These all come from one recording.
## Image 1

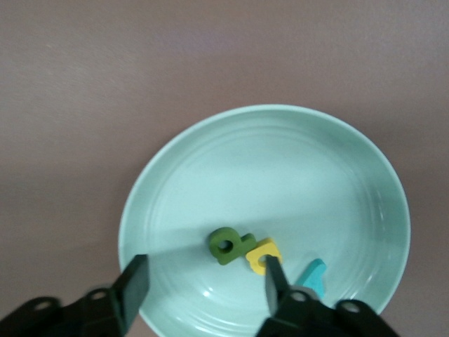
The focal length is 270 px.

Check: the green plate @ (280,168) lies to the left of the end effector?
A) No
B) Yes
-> A)
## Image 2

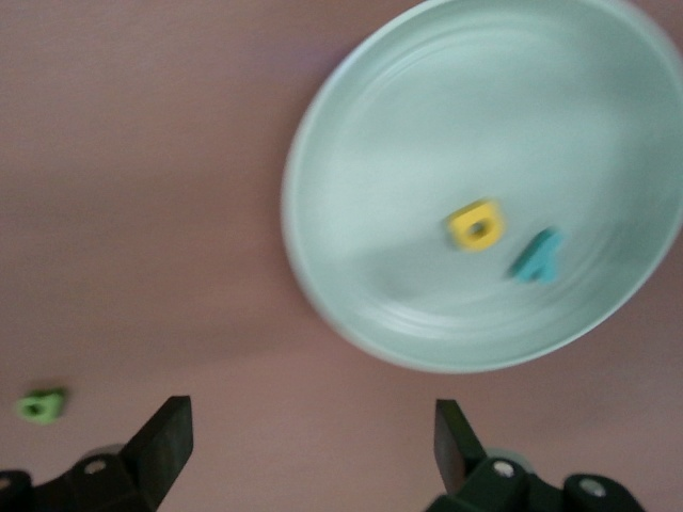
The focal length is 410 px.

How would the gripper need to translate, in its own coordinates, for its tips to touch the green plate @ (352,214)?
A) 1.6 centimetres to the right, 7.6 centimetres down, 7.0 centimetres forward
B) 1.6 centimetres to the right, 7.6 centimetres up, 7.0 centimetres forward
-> B)
